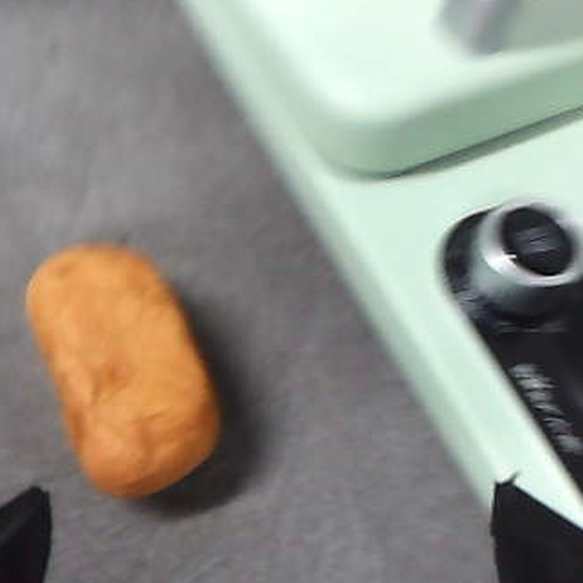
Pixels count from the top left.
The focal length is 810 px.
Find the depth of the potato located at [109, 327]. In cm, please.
26.3 cm.

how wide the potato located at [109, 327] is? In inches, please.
1.8 in.

